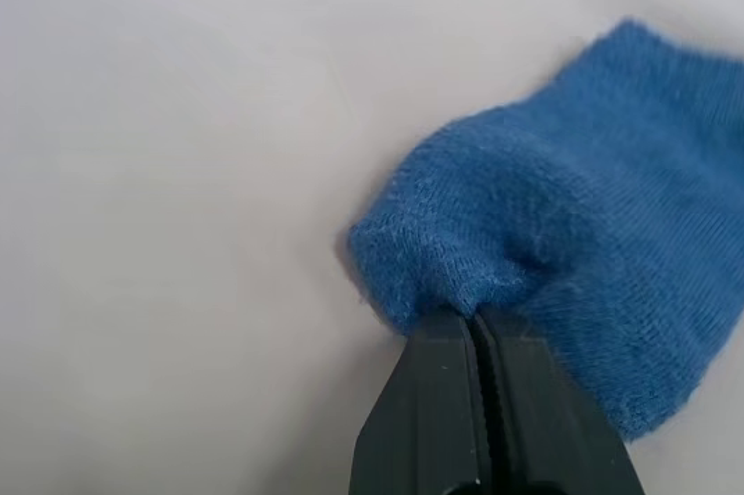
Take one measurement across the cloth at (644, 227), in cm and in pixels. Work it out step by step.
True size ≈ 7.0 cm
Edges: (507, 105), (739, 312)
Size in the image = √((739 - 507)² + (312 - 105)²) = 311 px
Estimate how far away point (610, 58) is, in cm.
15.9
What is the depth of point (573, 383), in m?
0.071
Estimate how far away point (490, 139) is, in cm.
11.3
